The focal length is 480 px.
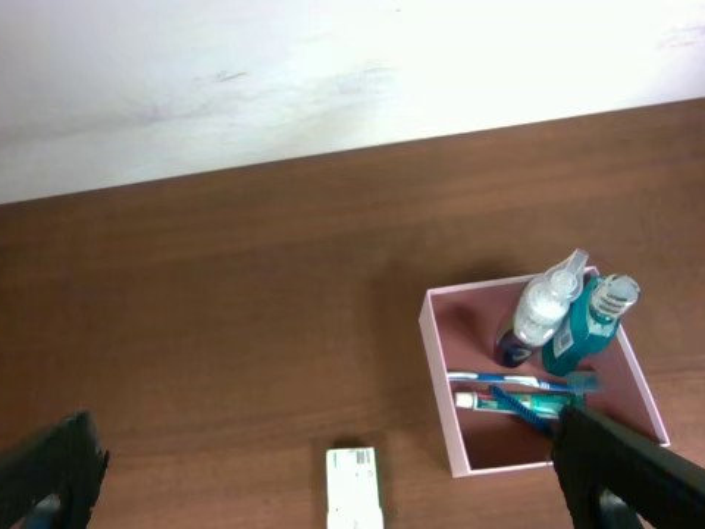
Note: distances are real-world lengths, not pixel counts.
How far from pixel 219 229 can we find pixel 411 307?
301mm

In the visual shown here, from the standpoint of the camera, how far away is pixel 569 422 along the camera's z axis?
9.2 cm

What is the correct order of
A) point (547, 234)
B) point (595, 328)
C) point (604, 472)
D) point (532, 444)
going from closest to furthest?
point (604, 472) < point (595, 328) < point (532, 444) < point (547, 234)

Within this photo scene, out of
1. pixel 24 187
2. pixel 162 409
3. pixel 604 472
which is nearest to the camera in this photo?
pixel 604 472

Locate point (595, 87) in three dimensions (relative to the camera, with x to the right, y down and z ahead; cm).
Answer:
(36.1, -26.4, 71.9)

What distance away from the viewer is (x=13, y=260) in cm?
68.6

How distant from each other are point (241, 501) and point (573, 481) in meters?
0.519

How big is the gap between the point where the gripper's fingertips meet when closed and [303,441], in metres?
0.494

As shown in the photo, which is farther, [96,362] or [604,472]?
[96,362]

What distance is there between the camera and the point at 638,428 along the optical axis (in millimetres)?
496

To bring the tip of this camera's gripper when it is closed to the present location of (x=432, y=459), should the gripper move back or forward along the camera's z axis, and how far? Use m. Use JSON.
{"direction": "forward", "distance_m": 0.446}

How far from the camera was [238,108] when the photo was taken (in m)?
0.648

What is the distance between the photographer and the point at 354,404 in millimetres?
572

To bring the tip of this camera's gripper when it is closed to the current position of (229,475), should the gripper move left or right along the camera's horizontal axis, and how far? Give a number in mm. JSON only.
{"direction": "left", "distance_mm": 137}

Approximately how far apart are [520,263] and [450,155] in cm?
20.5

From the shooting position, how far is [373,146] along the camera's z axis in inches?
29.80

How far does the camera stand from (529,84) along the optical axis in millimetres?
692

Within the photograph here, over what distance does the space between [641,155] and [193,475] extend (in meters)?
0.762

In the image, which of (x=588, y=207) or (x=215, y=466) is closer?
(x=215, y=466)

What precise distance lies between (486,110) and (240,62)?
14.58 inches

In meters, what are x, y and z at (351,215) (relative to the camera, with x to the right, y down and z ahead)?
(-0.002, -0.072, 0.697)

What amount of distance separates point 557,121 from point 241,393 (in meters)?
0.627

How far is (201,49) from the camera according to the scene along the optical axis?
560 millimetres

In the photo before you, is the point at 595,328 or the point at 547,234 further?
the point at 547,234

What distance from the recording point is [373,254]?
2.184ft

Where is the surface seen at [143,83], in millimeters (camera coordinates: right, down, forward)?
(-264, -228, 588)

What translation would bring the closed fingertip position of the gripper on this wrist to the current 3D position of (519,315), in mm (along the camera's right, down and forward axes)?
(179, 19, 410)
